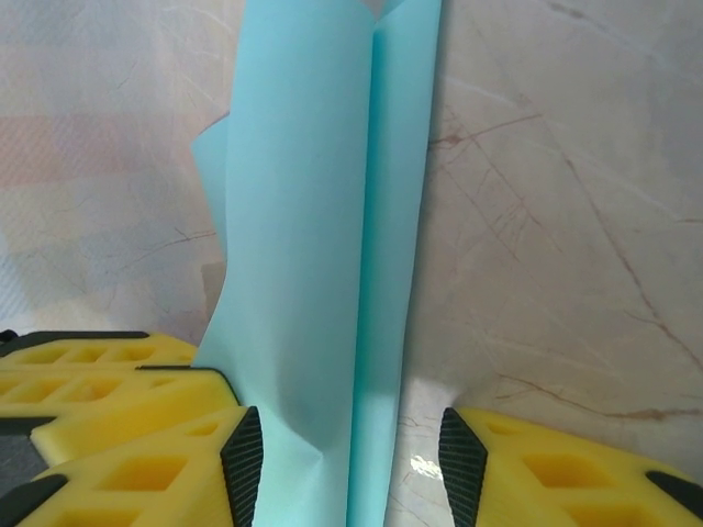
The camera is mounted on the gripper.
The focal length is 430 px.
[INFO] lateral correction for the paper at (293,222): Left.
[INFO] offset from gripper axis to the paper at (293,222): 11 millimetres to the left / 44 millimetres up.
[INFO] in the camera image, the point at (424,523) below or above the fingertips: Below.
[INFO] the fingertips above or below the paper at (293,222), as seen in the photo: Below.
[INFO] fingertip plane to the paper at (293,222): 9 millimetres.
